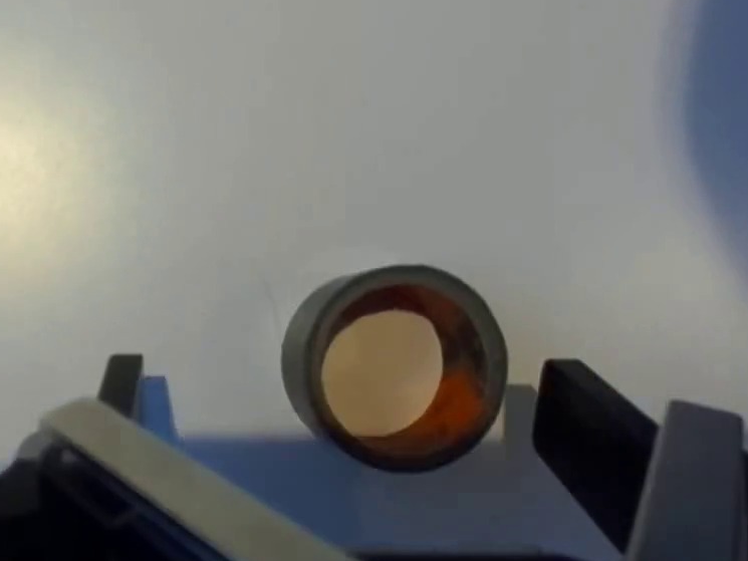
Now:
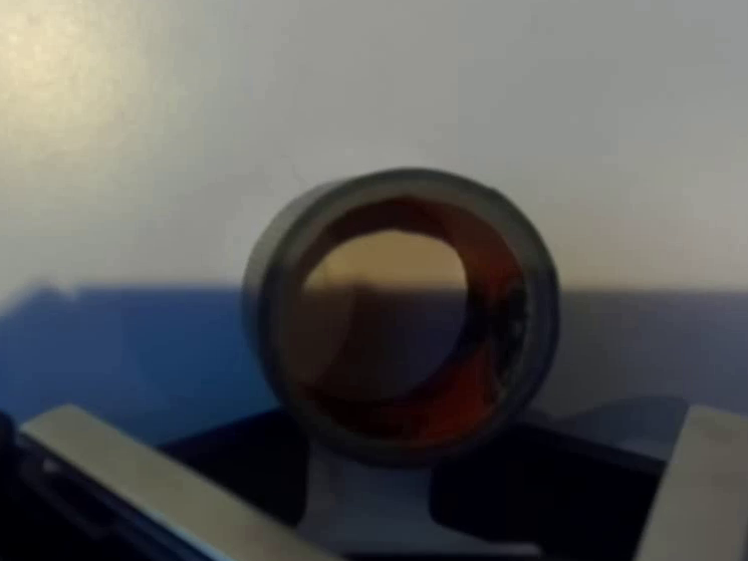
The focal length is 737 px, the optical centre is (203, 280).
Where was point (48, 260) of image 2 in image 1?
[84, 337]
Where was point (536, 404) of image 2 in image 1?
on the gripper
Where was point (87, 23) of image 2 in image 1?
[104, 170]
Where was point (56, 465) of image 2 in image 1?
on the gripper
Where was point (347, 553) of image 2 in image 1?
on the gripper
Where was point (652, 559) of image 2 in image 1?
on the gripper
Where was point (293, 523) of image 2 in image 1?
on the gripper
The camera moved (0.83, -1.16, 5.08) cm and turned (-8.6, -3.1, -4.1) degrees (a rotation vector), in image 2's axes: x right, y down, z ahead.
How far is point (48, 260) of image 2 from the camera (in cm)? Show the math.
In image 1: (84, 337)
Lens distortion: small
Corrected for the turn = (84, 337) rotated by (8.6, 3.1, 4.1) degrees = (125, 219)
Parallax in x = 125 − 48 = 77 px
Pixels from centre = 125 − 203 = -78 px
Depth = (focal length × move right − pixels from centre × move ahead) ÷ parallax = (737 × 0.83 − (-78) × 5.08) ÷ 77 = (611.71 − (-396.24)) ÷ 77 = 1007.95 ÷ 77 = 13.1 cm
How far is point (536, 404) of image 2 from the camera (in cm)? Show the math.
In image 1: it moves with the camera, so can't triangulate
Estimated depth ≈ 13.7 cm
